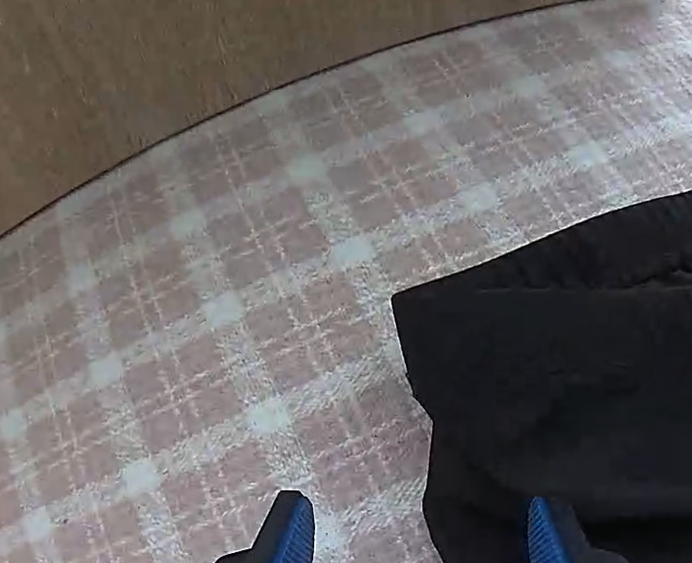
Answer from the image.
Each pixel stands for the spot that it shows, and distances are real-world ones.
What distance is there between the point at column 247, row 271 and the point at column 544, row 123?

approx. 11.4 centimeters

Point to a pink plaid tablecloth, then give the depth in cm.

column 159, row 378, 16.2 centimeters

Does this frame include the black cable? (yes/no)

no

